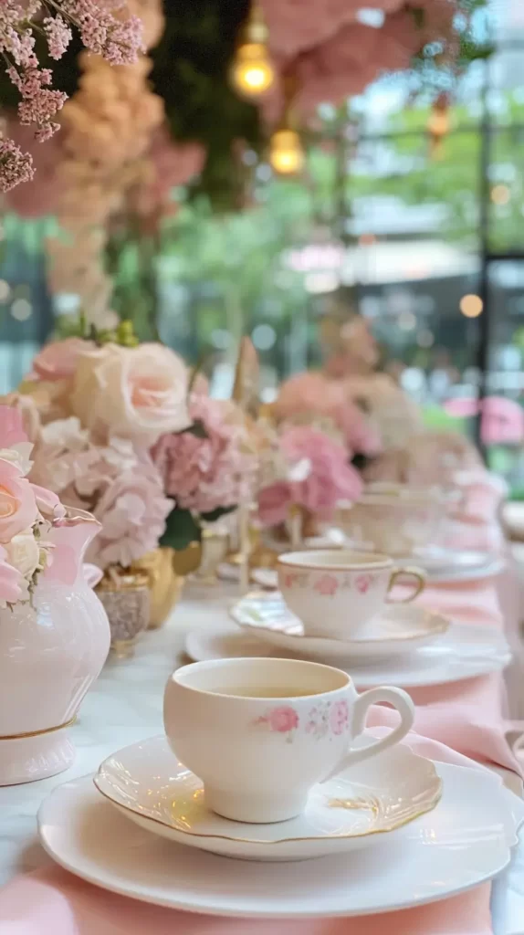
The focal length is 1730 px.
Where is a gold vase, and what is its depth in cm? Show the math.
Position in the image: (125, 606)
Edge pixels: (123, 569), (127, 657)
Size in pixels = √((127 − 123)² + (657 − 569)²) = 88 px
Real size ≈ 6.0 cm
Depth = focal length × real size / size in pixels = 1730 × 6.0 / 88 = 118.0 cm
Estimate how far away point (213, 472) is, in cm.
129.3
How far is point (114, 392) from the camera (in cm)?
117.8
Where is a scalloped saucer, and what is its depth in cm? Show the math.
Position in the image: (290, 840)
Edge pixels: (103, 794), (434, 806)
Size in pixels = √((434 − 103)² + (806 − 794)²) = 331 px
Real size ≈ 16.6 cm
Depth = focal length × real size / size in pixels = 1730 × 16.6 / 331 = 86.8 cm
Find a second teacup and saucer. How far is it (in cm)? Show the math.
Position in the image: (339, 608)
Edge pixels: (236, 602), (447, 621)
Size in pixels = √((447 − 236)² + (621 − 602)²) = 212 px
Real size ≈ 14.3 cm
Depth = focal length × real size / size in pixels = 1730 × 14.3 / 212 = 116.7 cm
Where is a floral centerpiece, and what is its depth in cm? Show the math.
Position in the image: (109, 452)
Edge pixels: (94, 337), (131, 636)
Size in pixels = √((131 − 94)² + (636 − 337)²) = 301 px
Real size ≈ 20.6 cm
Depth = focal length × real size / size in pixels = 1730 × 20.6 / 301 = 118.4 cm
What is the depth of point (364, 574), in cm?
116.0
